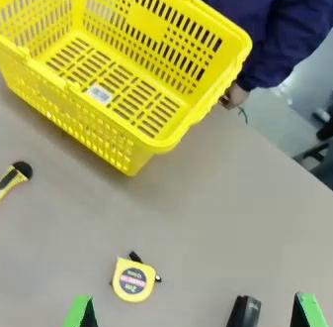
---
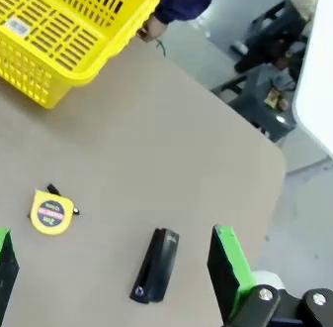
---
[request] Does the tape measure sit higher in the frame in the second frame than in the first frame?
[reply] Yes
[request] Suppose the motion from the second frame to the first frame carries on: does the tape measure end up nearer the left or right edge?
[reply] Right
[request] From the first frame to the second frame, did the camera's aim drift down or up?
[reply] Down
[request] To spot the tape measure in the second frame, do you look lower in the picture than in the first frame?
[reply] No
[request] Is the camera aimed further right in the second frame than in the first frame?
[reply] Yes
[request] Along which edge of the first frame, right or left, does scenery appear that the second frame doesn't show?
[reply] Left
